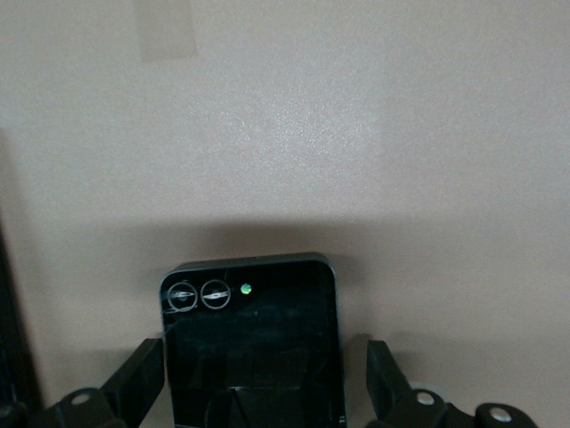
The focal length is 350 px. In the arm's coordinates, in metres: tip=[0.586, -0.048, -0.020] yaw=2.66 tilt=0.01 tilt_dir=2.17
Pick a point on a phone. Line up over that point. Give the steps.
Phone: pixel (254, 358)
Spot straight below the gripper: (266, 348)
Error right in the picture ≈ -0.003 m
Error up in the picture ≈ 0.008 m (as if seen from straight overhead; perspective puts the point's pixel below the landing spot)
Picture right, in the arm's axes = (cos(yaw), sin(yaw)) = (cos(2.66), sin(2.66)) = (-0.886, 0.463)
Picture up, in the arm's axes = (-sin(yaw), cos(yaw)) = (-0.463, -0.886)
Move = error right × picture right + error up × picture up = -0.003 × (-0.886, 0.463) + 0.008 × (-0.463, -0.886) = (-0.001, -0.008) m
New position = tip + move = (0.586, -0.048) + (-0.001, -0.008) = (0.585, -0.056) m
Distance to move = √((-0.001)² + (-0.008)²) = 0.008 m
Lined up already (within 0.02 m)? 0.008 < 0.02, so yes
